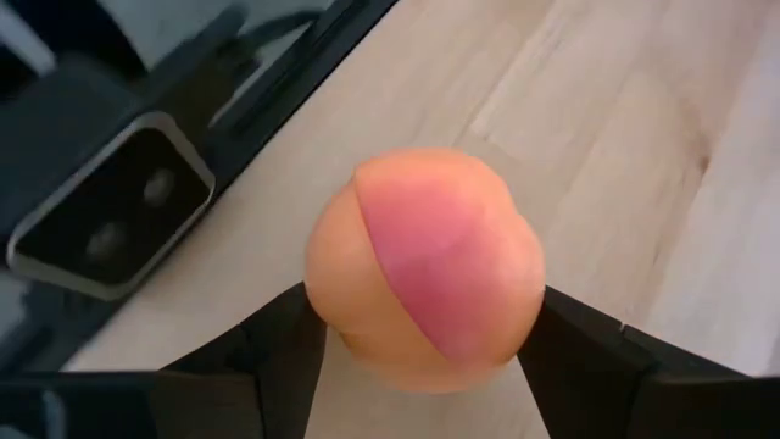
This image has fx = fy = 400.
(1) Report fingertip-to-small round peach-orange toy fruit range. Measure in cm.
Solution: Approximately 3.8 centimetres.
